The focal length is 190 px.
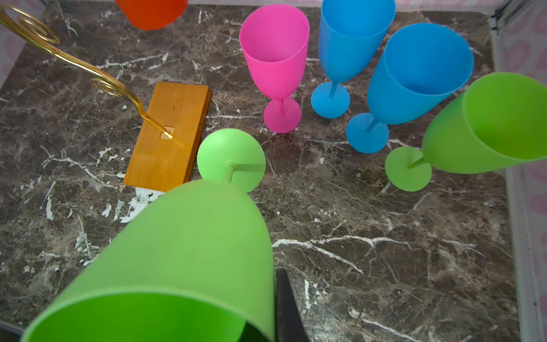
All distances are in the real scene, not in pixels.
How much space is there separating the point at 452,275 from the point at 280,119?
1.195 ft

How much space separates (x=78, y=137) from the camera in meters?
0.42

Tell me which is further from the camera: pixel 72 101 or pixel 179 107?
pixel 72 101

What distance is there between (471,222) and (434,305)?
0.441 ft

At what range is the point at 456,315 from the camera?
276 millimetres

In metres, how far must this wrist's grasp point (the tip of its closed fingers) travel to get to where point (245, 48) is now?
0.24

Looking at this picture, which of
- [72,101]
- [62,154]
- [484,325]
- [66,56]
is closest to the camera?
[66,56]

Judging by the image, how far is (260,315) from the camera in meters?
0.06

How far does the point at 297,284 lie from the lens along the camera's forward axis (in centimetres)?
30.7

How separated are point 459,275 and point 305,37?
0.39 meters

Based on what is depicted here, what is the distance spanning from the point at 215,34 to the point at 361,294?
575 mm

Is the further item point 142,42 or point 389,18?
point 142,42

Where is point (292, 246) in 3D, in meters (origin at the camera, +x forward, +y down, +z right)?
(0.321, 0.117, 0.035)

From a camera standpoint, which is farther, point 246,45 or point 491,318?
point 491,318

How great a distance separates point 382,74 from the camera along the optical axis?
20.8cm

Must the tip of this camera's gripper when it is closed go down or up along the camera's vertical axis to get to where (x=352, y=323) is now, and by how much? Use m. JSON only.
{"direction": "down", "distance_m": 0.163}

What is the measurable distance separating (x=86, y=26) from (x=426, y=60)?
30.30 inches

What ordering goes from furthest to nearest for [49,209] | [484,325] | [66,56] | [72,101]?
[72,101]
[49,209]
[484,325]
[66,56]

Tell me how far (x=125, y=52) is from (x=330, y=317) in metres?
0.68

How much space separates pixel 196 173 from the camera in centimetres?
37.1

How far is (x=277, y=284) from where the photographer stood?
0.263 feet

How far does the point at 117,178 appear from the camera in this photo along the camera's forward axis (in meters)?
0.39

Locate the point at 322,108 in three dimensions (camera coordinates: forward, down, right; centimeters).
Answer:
(37.2, -11.6, 9.9)

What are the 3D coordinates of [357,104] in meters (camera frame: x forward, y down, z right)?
(0.369, -0.122, 0.166)

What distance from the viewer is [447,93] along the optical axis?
183 mm

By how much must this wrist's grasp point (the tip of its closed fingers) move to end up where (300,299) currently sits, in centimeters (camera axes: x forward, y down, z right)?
(20.7, 13.8, 4.6)

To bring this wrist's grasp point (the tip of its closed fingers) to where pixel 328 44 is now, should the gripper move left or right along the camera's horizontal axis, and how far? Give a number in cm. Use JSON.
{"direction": "right", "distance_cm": 7.0}
